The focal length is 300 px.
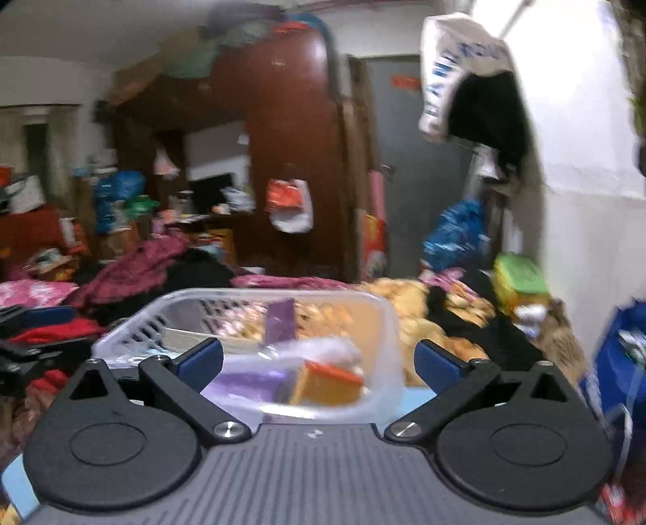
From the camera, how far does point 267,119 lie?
2.330 metres

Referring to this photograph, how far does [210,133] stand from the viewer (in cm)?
298.7

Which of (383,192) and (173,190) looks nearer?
(383,192)

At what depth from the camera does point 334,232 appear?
248.1 centimetres

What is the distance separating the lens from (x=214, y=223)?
281.1cm

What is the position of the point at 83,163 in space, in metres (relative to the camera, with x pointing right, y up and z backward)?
(-2.968, 1.353, -2.741)

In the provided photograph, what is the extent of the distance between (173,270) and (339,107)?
1.991 meters

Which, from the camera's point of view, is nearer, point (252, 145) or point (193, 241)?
point (252, 145)

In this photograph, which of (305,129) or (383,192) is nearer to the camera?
(305,129)

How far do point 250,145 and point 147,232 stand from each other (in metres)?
1.442

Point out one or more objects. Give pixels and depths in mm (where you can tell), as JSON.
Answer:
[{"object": "orange box", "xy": [327, 384], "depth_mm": 216}, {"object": "upright purple box", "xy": [281, 325], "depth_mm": 307}, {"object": "clear plastic basket", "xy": [250, 295]}, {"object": "clear plastic bag", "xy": [319, 349]}, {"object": "yellow quilt", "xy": [404, 299], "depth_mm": 1112}]

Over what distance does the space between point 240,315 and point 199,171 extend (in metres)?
3.312

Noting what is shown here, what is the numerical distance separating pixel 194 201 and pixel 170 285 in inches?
82.77

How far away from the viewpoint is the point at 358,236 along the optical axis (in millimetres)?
2627

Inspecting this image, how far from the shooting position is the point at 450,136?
1.047m

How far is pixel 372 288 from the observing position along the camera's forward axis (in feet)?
4.166

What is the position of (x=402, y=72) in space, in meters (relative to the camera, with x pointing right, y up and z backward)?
(0.733, 1.745, -2.170)

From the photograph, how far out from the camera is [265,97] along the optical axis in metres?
2.268
